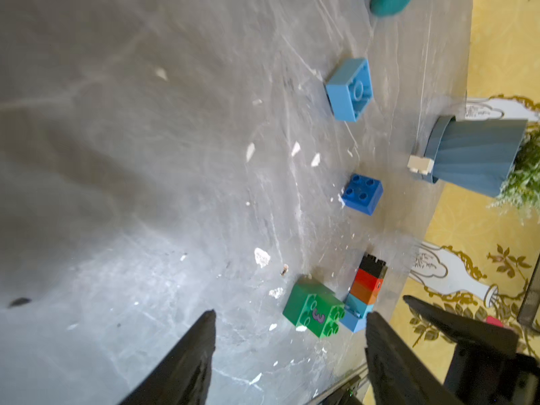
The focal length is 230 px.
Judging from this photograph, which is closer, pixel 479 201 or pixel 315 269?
pixel 315 269

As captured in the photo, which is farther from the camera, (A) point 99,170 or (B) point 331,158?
(B) point 331,158

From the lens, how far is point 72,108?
0.288 ft

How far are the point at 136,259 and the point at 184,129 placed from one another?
0.215 ft

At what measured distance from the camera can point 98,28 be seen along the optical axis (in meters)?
0.085

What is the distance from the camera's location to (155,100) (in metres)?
0.104

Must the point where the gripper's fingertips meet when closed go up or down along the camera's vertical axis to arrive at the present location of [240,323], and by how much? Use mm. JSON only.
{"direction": "down", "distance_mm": 43}

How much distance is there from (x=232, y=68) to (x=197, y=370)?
0.422 feet

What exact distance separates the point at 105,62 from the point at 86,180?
4.3 cm

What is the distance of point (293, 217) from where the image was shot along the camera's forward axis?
19.6 centimetres

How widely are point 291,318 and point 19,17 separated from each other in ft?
0.785

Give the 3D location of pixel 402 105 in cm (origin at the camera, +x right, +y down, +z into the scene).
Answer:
(17.6, -12.1, 28.4)

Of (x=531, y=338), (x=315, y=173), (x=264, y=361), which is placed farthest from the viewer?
(x=531, y=338)

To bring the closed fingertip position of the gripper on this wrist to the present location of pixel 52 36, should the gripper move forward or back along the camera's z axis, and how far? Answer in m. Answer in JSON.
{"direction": "back", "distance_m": 0.017}

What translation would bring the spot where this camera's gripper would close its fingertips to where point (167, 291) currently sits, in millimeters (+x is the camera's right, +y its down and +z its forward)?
(-66, 0, 40)

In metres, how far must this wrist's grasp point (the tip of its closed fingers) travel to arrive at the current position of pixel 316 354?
0.281

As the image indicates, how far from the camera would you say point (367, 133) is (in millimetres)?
243

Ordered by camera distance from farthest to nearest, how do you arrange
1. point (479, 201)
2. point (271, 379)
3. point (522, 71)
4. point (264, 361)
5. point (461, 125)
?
point (479, 201)
point (522, 71)
point (461, 125)
point (271, 379)
point (264, 361)

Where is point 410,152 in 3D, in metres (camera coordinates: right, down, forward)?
(0.238, -0.080, 0.361)

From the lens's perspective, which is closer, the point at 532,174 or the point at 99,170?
the point at 99,170

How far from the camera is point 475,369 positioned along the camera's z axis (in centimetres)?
16.5

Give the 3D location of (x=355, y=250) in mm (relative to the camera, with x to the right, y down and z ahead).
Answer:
(124, 64, 317)

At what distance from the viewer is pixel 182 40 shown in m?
0.103

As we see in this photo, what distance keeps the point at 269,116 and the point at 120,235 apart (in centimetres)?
10.3

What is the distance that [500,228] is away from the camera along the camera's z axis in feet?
2.033

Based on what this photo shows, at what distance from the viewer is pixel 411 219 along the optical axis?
498mm

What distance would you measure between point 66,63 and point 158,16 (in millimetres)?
38
